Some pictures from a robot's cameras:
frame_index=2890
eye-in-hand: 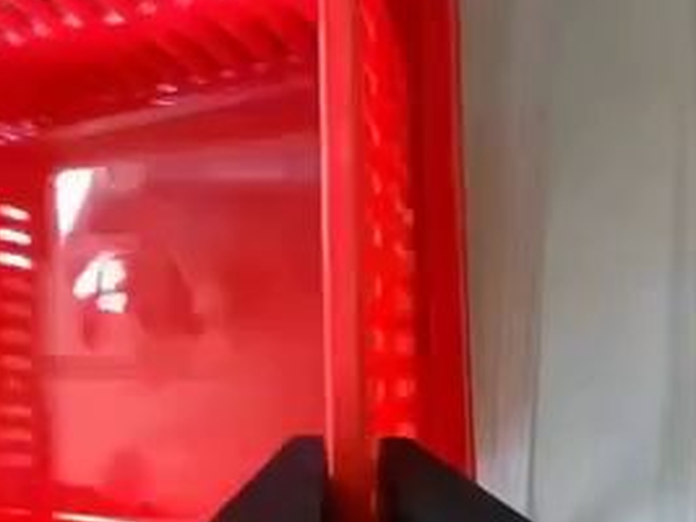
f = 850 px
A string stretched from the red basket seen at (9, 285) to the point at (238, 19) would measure 122 millimeters.
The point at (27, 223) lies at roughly 266 millimeters from the camera.
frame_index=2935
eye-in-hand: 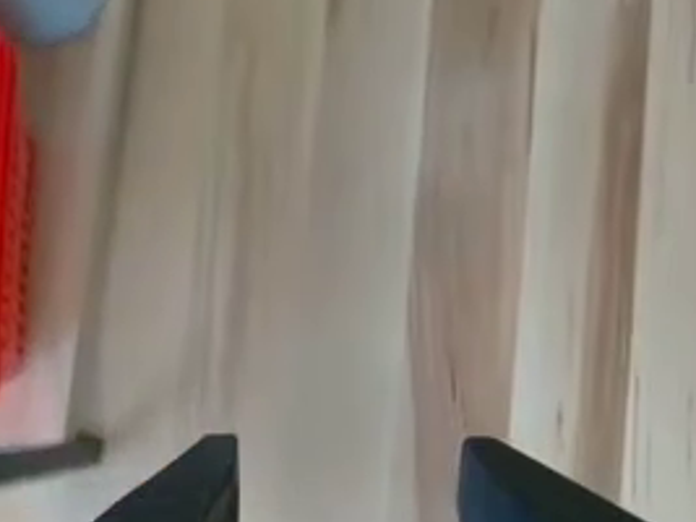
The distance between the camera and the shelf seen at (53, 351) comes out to 332 millimeters.
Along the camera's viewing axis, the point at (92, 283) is 337 millimeters out.
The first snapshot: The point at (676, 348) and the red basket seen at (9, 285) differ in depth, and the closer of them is the point at (676, 348).
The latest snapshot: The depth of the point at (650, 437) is 325 millimeters.
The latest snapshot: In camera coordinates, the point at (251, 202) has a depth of 341 millimeters.
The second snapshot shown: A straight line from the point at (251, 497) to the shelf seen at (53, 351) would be 99 millimeters long.
